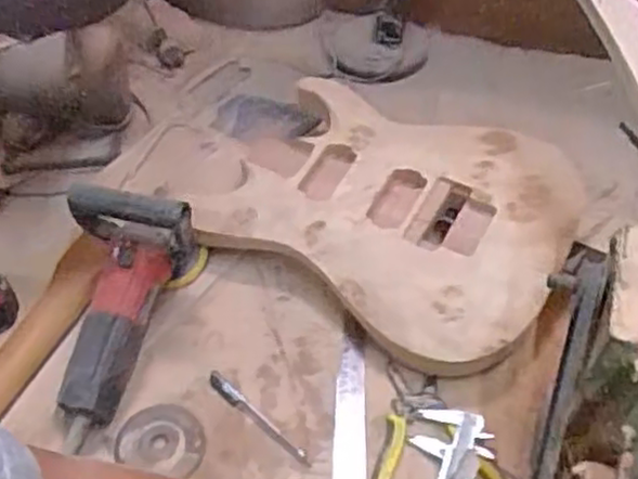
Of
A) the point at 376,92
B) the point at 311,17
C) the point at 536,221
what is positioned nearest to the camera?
the point at 536,221

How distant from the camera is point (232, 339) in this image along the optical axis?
84.5cm

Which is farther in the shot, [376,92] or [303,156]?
[376,92]

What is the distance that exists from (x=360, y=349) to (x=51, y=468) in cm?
51.6

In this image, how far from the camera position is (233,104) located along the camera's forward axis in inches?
43.93

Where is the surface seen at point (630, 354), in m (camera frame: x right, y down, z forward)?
(0.206, 0.077, 0.524)

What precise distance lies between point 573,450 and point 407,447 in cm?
17.6

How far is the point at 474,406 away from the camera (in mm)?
777

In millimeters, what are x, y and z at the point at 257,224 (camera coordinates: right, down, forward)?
(-69, -16, 860)

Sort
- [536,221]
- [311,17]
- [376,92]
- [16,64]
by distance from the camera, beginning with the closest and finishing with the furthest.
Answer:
[16,64], [536,221], [376,92], [311,17]

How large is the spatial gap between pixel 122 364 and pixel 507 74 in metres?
0.69

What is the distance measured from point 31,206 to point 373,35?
1.793ft

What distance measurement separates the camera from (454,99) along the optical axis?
1117mm

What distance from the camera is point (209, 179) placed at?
0.93m

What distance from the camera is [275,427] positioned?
76.2cm

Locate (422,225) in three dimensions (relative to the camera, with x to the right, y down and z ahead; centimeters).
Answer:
(11.2, -1.4, 85.1)

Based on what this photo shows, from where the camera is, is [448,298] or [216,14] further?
[216,14]

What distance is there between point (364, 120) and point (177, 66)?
37.1 centimetres

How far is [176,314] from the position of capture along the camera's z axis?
0.87m

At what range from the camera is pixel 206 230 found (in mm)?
872

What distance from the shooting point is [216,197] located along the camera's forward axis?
888 mm

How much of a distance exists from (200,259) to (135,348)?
15.3cm

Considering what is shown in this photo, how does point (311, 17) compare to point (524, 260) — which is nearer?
point (524, 260)
